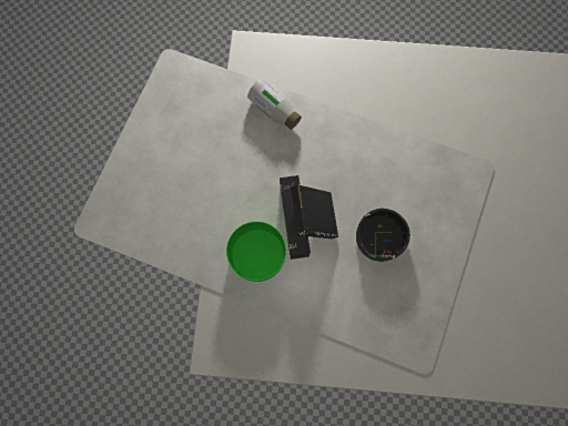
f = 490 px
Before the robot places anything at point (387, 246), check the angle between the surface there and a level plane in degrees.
Around 0°

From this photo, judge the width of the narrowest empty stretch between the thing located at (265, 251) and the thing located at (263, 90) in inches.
Around 7.0 inches

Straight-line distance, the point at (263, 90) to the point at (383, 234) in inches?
Around 12.7 inches

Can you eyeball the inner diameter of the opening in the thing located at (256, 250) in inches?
Around 3.7 inches

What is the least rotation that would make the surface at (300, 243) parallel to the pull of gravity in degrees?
Around 90°

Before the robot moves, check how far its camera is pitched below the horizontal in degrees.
Around 76°

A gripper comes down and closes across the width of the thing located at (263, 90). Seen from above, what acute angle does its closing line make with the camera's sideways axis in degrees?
Around 44°

